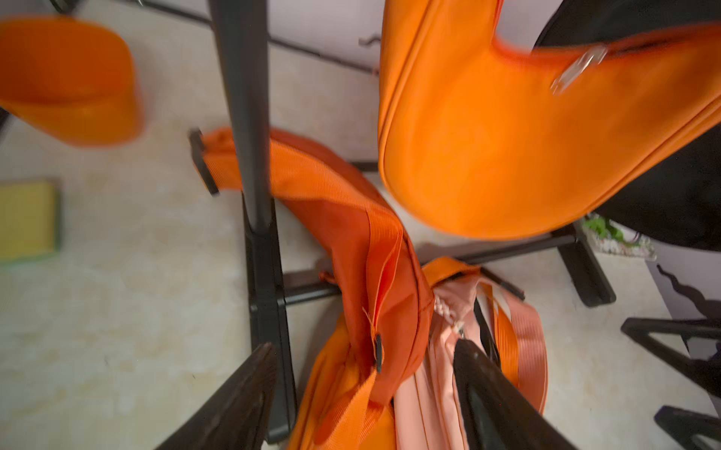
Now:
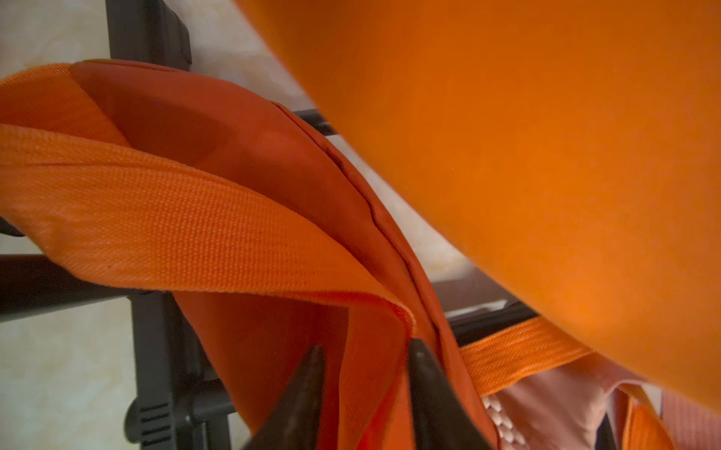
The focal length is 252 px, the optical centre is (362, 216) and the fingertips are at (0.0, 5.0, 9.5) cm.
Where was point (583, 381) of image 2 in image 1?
[466, 283]
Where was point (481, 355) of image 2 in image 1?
[426, 271]
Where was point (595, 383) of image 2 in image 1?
[470, 284]
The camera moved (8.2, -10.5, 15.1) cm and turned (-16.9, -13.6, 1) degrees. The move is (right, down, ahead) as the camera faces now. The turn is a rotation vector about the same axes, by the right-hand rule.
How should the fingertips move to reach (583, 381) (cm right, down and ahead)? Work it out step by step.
In image 1: (466, 283)
Lens distortion: small
Corrected for the turn = (466, 283) rotated by (16.9, 13.6, -1) degrees = (541, 208)
Parallax in y = 208 − 381 = -173 px
Pixels from centre = 208 − 216 = -8 px
Depth = (focal length × move down − pixels from centre × move ahead) ÷ parallax = (252 × (-10.5) − (-8) × 15.1) ÷ (-173) = (-2646 − (-120.8)) ÷ (-173) = -2525.2 ÷ (-173) = 14.6 cm
Right of the camera ≈ 12.8 cm
Down from the camera ≈ 9.0 cm
From the fingertips = (right, down, depth) − fingertips = (12.8, 9.0, 14.6) − (0.0, 5.0, 9.5) = (12.8, 4.0, 5.1) cm
Between the fingers? no
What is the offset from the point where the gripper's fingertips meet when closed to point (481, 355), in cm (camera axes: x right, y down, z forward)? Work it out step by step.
In image 1: (426, 271)
Lens distortion: small
Corrected for the turn = (426, 271) rotated by (16.9, 13.6, -1) degrees = (494, 195)
Parallax in y = 195 − 355 = -160 px
Pixels from centre = 195 − 216 = -21 px
Depth = (focal length × move down − pixels from centre × move ahead) ÷ parallax = (252 × (-10.5) − (-21) × 15.1) ÷ (-160) = (-2646 − (-317.1)) ÷ (-160) = -2328.9 ÷ (-160) = 14.6 cm
Right of the camera ≈ 6.9 cm
Down from the camera ≈ 7.6 cm
From the fingertips = (right, down, depth) − fingertips = (6.9, 7.6, 14.6) − (0.0, 5.0, 9.5) = (6.9, 2.6, 5.1) cm
Between the fingers? no
